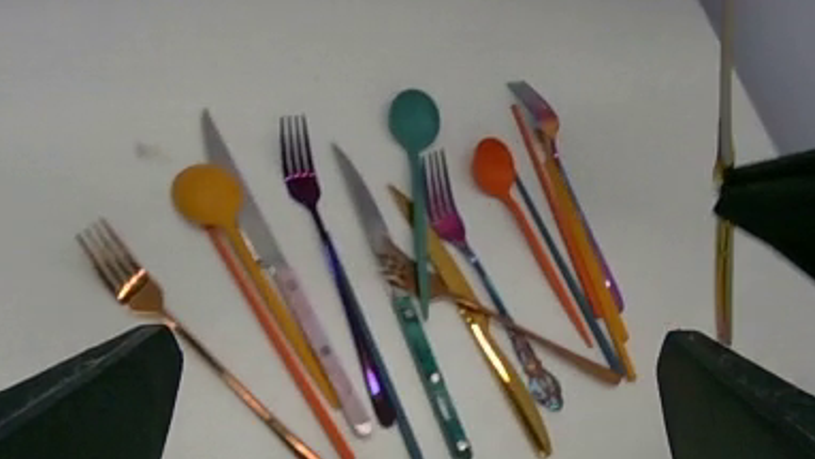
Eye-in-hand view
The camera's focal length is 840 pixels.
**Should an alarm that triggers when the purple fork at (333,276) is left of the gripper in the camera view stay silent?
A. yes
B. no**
B

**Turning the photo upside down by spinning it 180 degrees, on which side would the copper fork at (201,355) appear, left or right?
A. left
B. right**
B

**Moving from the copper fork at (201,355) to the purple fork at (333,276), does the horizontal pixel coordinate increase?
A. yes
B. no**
A

